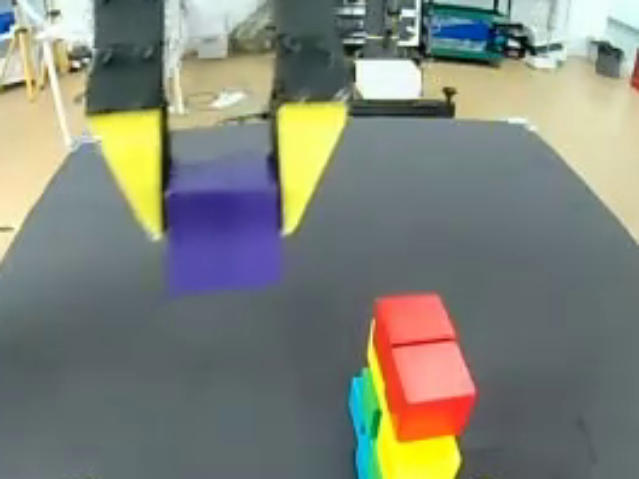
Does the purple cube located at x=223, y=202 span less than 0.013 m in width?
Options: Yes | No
No
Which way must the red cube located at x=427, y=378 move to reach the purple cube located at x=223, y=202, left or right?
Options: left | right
left
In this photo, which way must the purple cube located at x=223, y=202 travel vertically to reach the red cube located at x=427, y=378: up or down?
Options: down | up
down
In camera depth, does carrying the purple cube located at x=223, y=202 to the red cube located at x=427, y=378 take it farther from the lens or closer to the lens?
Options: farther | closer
farther
